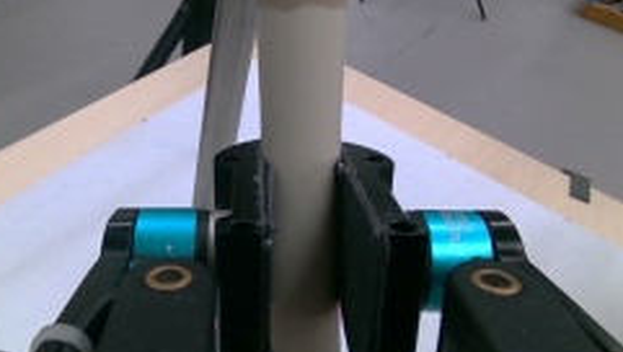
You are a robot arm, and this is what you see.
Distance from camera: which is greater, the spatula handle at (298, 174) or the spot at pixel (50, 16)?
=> the spot at pixel (50, 16)
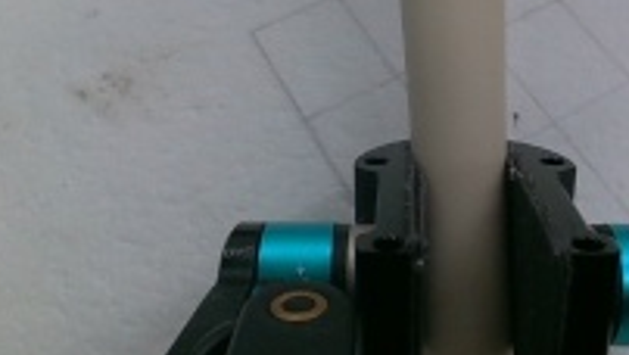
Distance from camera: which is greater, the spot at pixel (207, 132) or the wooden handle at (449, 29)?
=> the spot at pixel (207, 132)
